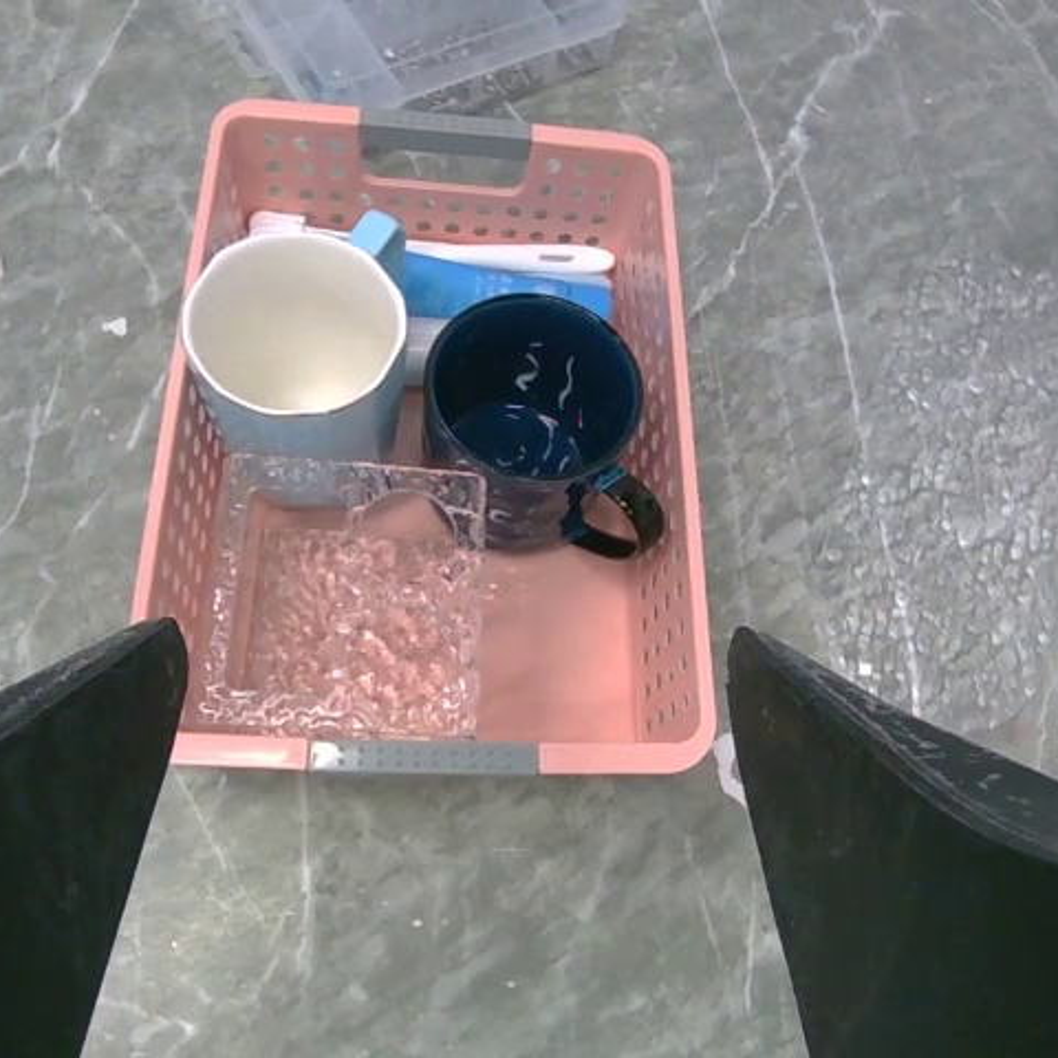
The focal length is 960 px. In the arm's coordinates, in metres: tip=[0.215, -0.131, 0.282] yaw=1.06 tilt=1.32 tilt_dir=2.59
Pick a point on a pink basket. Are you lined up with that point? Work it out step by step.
Pink basket: pixel (594, 627)
Where the gripper would land if lowered straight down: (387, 849)
Offset right in the image ≈ 0.090 m
Offset up in the image ≈ 0.100 m
Image right, in the arm's axes = (cos(yaw), sin(yaw)) = (cos(1.06), sin(1.06)) = (0.489, 0.872)
Image up, in the arm's axes = (-sin(yaw), cos(yaw)) = (-0.872, 0.489)
Move = offset right × image right + offset up × image up = 0.090 × (0.489, 0.872) + 0.100 × (-0.872, 0.489) = (-0.043, 0.127) m
Goal = tip + move = (0.215, -0.131) + (-0.043, 0.127) = (0.172, -0.004) m
Distance to move = √((-0.043)² + 0.127²) = 0.134 m
Lined up (within 0.02 m)? 0.134 ≥ 0.02, so no
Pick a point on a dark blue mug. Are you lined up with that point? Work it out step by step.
Dark blue mug: pixel (530, 375)
Where the gripper would land if lowered straight down: (387, 849)
Offset right in the image ≈ 0.051 m
Offset up in the image ≈ 0.201 m
Image right, in the arm's axes = (cos(yaw), sin(yaw)) = (cos(1.06), sin(1.06)) = (0.489, 0.872)
Image up, in the arm's axes = (-sin(yaw), cos(yaw)) = (-0.872, 0.489)
Move = offset right × image right + offset up × image up = 0.051 × (0.489, 0.872) + 0.201 × (-0.872, 0.489) = (-0.150, 0.143) m
Goal = tip + move = (0.215, -0.131) + (-0.150, 0.143) = (0.065, 0.012) m
Distance to move = √((-0.150)² + 0.143²) = 0.207 m
Lined up (within 0.02 m)? 0.207 ≥ 0.02, so no
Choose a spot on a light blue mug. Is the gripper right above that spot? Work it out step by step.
Light blue mug: pixel (296, 318)
Where the gripper would land if lowered straight down: (387, 849)
Offset right in the image ≈ -0.050 m
Offset up in the image ≈ 0.190 m
Image right, in the arm's axes = (cos(yaw), sin(yaw)) = (cos(1.06), sin(1.06)) = (0.489, 0.872)
Image up, in the arm's axes = (-sin(yaw), cos(yaw)) = (-0.872, 0.489)
Move = offset right × image right + offset up × image up = -0.050 × (0.489, 0.872) + 0.190 × (-0.872, 0.489) = (-0.190, 0.049) m
Goal = tip + move = (0.215, -0.131) + (-0.190, 0.049) = (0.025, -0.082) m
Distance to move = √((-0.190)² + 0.049²) = 0.196 m
Lined up (within 0.02 m)? 0.196 ≥ 0.02, so no
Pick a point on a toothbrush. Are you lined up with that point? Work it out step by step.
Toothbrush: pixel (574, 263)
Where the gripper would land if lowered straight down: (387, 849)
Offset right in the image ≈ 0.080 m
Offset up in the image ≈ 0.288 m
Image right, in the arm's axes = (cos(yaw), sin(yaw)) = (cos(1.06), sin(1.06)) = (0.489, 0.872)
Image up, in the arm's axes = (-sin(yaw), cos(yaw)) = (-0.872, 0.489)
Move = offset right × image right + offset up × image up = 0.080 × (0.489, 0.872) + 0.288 × (-0.872, 0.489) = (-0.212, 0.211) m
Goal = tip + move = (0.215, -0.131) + (-0.212, 0.211) = (0.003, 0.080) m
Distance to move = √((-0.212)² + 0.211²) = 0.299 m
Lined up (within 0.02 m)? 0.299 ≥ 0.02, so no
